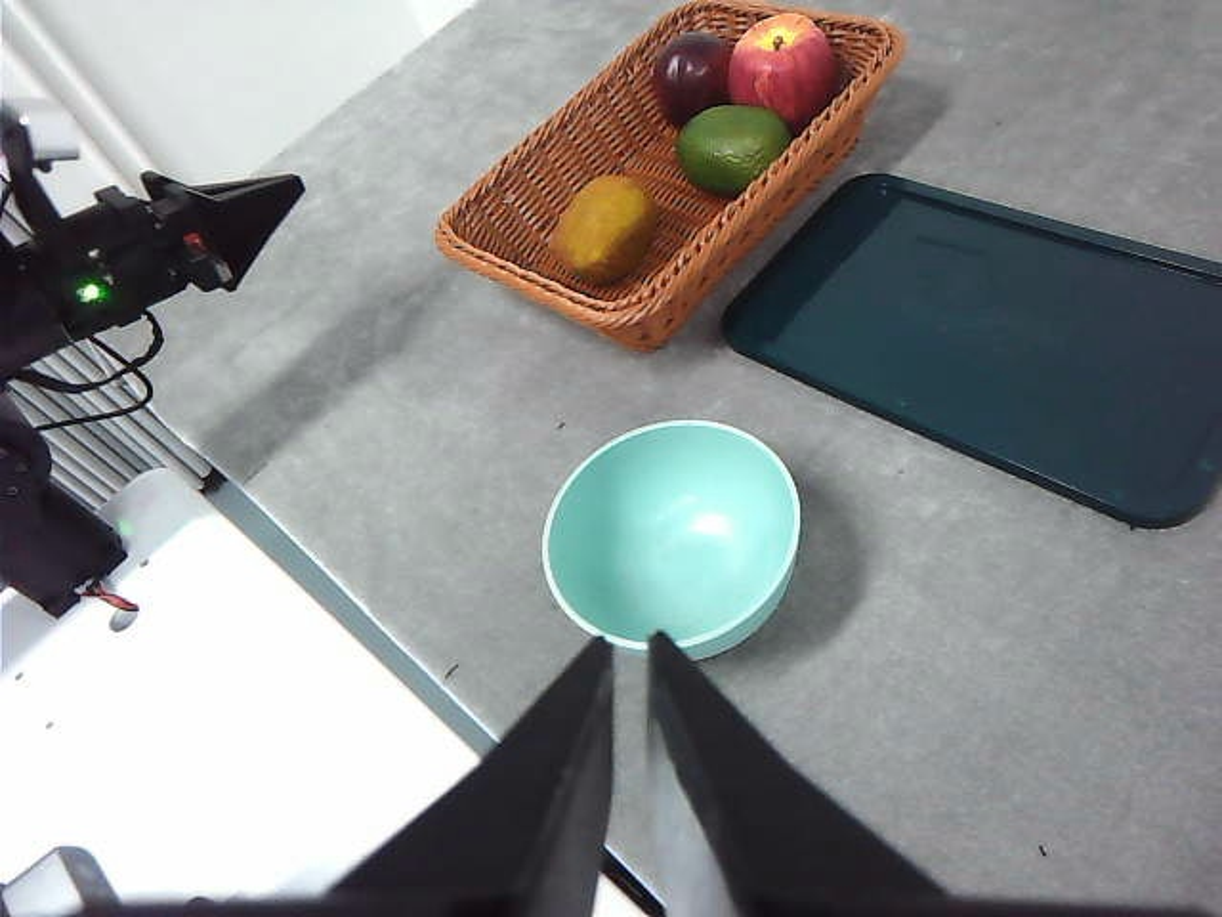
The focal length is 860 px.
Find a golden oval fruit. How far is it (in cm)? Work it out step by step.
Location: (606, 228)
Edges: (581, 279), (631, 179)
Apparent size = sqrt((631 - 581)^2 + (279 - 179)^2) = 112 px
Real size: about 6.9 cm
Depth = focal length * real size / apparent size = 860 * 6.9 / 112 = 53.0 cm
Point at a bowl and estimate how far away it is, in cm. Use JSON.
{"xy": [671, 535], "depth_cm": 43.1}
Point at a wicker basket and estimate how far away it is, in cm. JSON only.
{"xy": [543, 174], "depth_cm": 59.5}
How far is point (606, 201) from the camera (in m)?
0.53
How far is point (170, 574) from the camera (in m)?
0.53
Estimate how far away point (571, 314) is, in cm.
48.6
